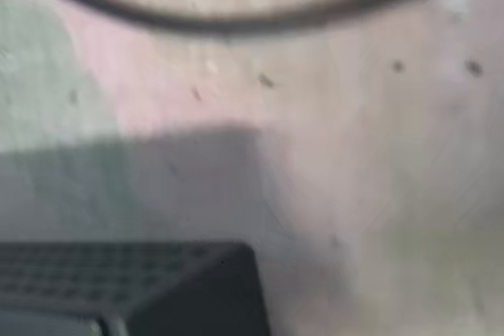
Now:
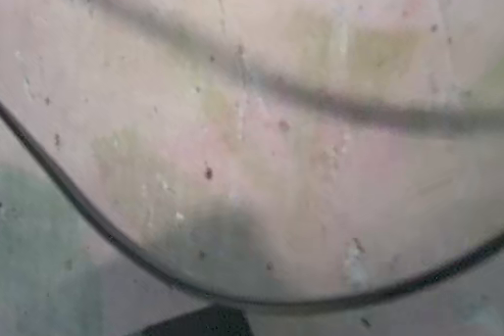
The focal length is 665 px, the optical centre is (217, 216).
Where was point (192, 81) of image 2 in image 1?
out of view
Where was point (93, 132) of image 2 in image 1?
out of view
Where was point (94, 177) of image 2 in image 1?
out of view
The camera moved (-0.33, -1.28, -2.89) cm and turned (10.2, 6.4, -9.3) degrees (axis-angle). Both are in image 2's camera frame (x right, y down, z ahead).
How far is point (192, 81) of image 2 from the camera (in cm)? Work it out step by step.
Match in image 1: out of view, so can't triangulate
Depth by eye ≈ 11.3 cm
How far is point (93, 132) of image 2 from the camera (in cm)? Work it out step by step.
Match in image 1: out of view, so can't triangulate
Depth by eye ≈ 12.7 cm
